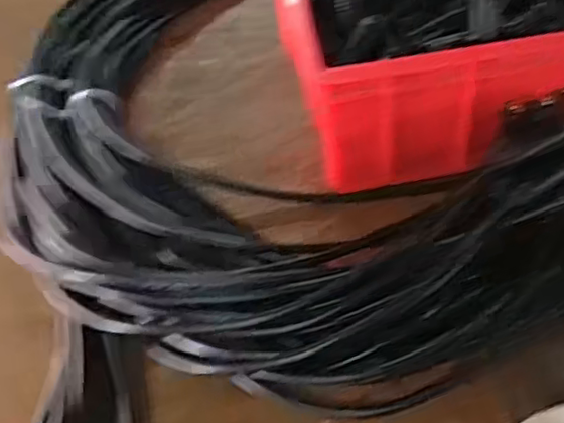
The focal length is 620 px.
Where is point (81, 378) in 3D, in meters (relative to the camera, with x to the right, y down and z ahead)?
(-0.137, 0.118, 0.485)

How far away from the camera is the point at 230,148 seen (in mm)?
645

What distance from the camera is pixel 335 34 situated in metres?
0.51

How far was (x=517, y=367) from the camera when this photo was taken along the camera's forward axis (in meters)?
0.43

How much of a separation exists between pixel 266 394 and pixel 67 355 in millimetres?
149

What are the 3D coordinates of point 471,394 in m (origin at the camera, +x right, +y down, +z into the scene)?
(0.135, 0.130, 0.428)

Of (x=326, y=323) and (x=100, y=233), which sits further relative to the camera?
(x=100, y=233)

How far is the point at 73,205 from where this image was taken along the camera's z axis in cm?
57.3

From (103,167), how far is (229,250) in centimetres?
14.1

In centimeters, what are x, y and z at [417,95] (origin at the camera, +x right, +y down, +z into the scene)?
(10.9, -9.3, 48.1)

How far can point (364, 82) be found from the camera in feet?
1.54

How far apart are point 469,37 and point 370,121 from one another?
0.11 meters

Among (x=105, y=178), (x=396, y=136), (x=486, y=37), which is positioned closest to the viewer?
(x=486, y=37)

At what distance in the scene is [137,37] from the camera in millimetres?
723

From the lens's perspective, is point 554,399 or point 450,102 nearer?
point 554,399

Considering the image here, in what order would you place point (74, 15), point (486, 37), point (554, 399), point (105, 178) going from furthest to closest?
point (74, 15) > point (105, 178) > point (486, 37) > point (554, 399)

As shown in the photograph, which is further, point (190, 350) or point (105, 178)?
point (105, 178)

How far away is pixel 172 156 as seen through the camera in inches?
25.67

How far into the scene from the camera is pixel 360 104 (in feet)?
1.58

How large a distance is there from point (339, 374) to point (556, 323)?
0.536ft

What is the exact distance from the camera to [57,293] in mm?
534

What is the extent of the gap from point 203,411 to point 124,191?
210mm

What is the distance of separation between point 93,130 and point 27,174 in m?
0.07
